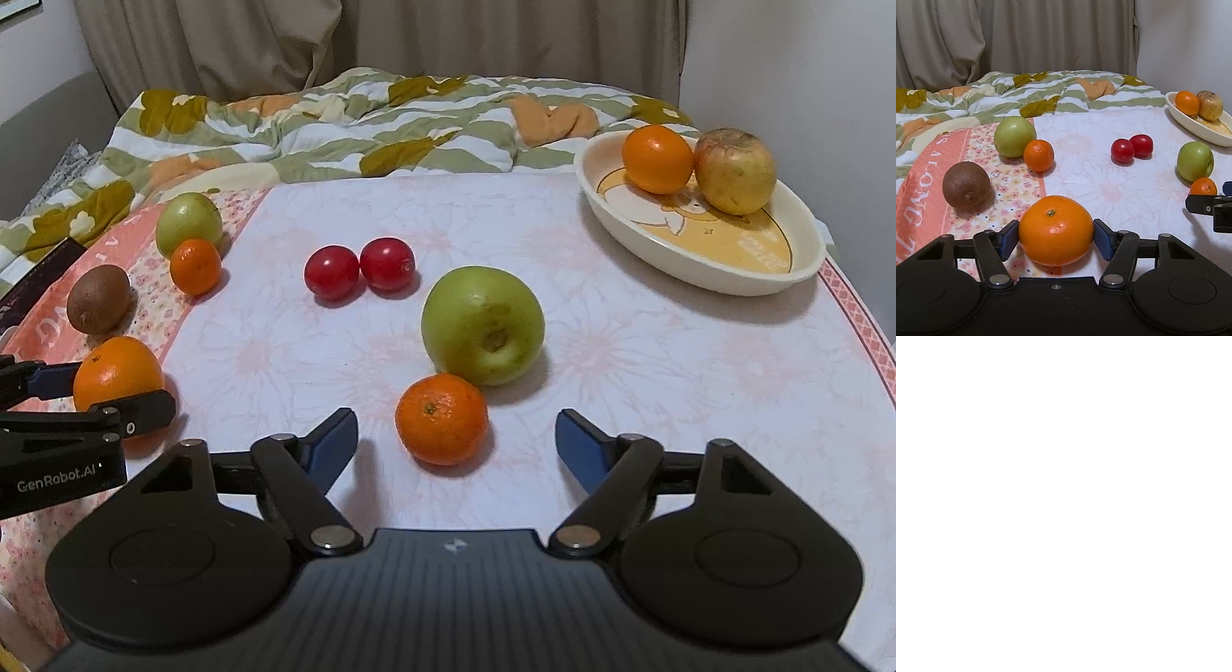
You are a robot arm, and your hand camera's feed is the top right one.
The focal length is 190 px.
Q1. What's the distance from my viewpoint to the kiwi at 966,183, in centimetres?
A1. 16.7 cm

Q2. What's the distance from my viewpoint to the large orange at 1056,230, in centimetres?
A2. 12.0 cm

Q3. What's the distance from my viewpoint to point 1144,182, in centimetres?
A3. 21.1 cm

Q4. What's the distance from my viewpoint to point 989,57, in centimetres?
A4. 110.7 cm

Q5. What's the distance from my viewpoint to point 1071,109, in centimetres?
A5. 65.4 cm

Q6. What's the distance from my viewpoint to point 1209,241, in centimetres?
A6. 14.8 cm

